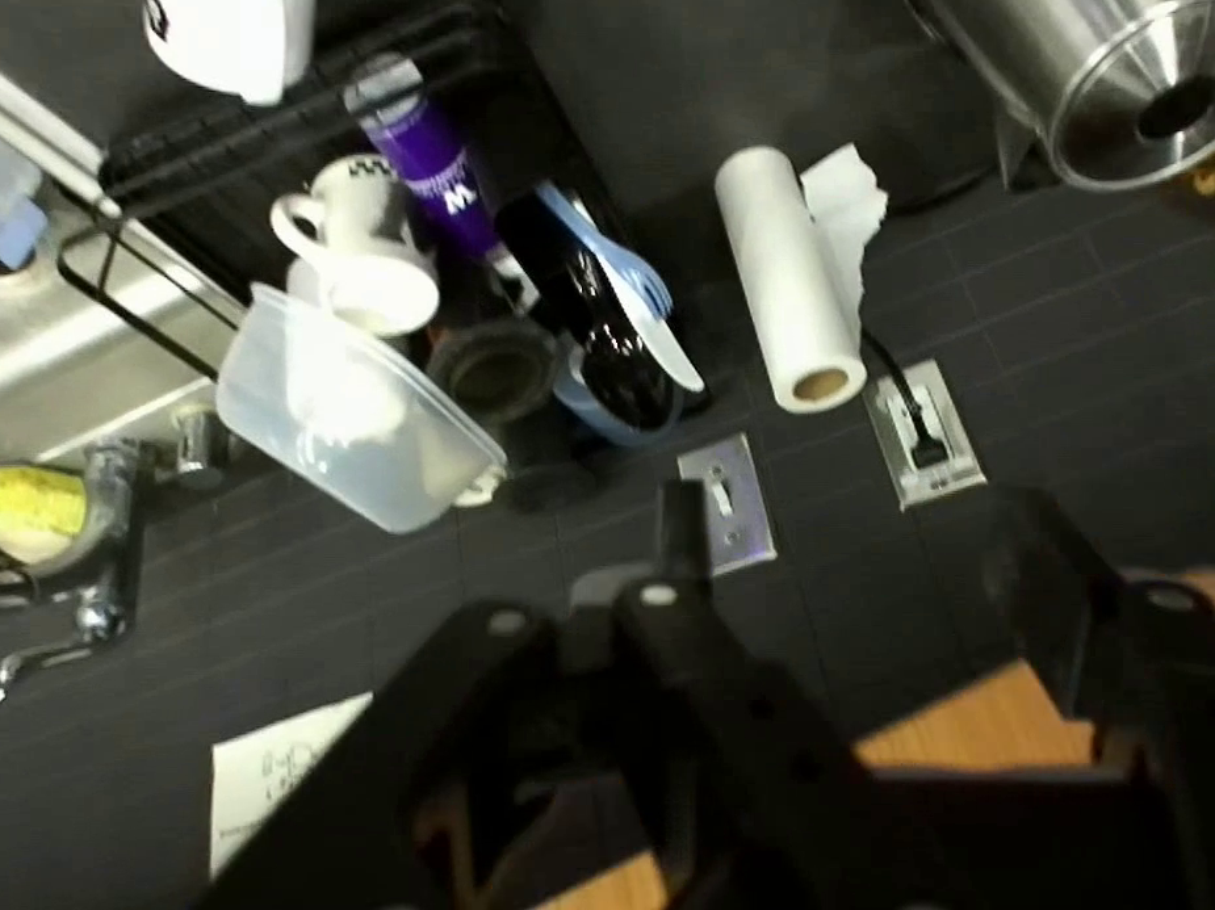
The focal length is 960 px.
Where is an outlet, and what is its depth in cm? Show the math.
Pixel: (929, 481)
Edge pixels: (881, 448), (961, 419)
Span in the image = sqrt((961 - 881)^2 + (448 - 419)^2) = 85 px
Physical span ≈ 6.4 cm
Depth = focal length * physical span / span in the image = 960 * 6.4 / 85 = 72.3 cm
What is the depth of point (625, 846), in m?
0.715
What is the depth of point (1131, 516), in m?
0.671
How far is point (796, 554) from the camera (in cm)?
75.5
